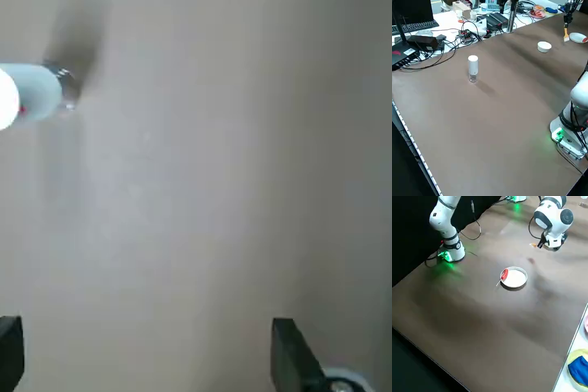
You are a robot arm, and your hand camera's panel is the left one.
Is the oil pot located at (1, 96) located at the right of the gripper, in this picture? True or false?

False

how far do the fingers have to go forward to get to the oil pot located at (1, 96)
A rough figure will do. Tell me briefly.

Approximately 228 mm.

